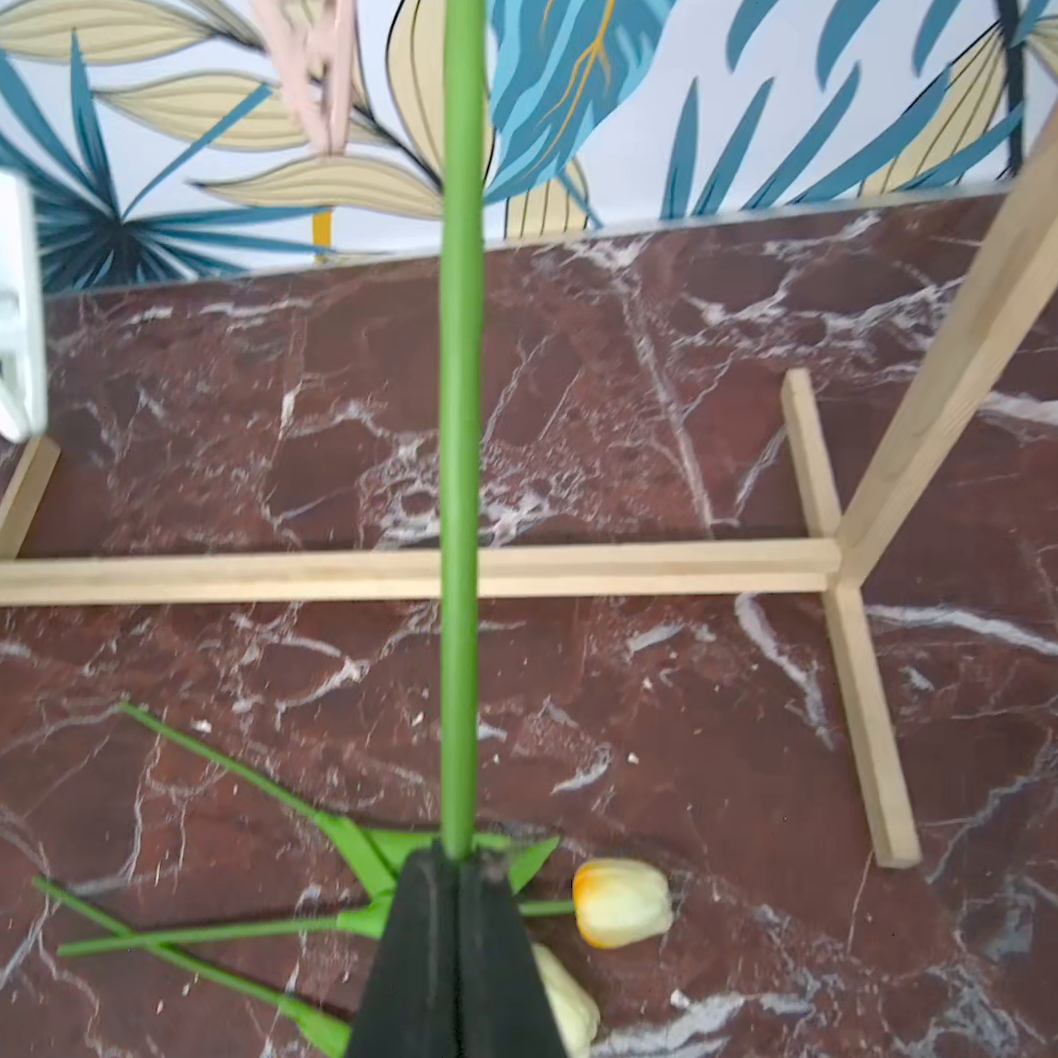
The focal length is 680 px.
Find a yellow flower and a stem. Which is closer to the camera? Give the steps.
Yellow flower: at (619, 889), depth ≈ 30.8 cm
Stem: at (259, 780), depth ≈ 40.5 cm
Comparison: 30.8 < 40.5
Closer: yellow flower
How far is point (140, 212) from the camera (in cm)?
66.8
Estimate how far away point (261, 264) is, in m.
0.698
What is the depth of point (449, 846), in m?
0.090
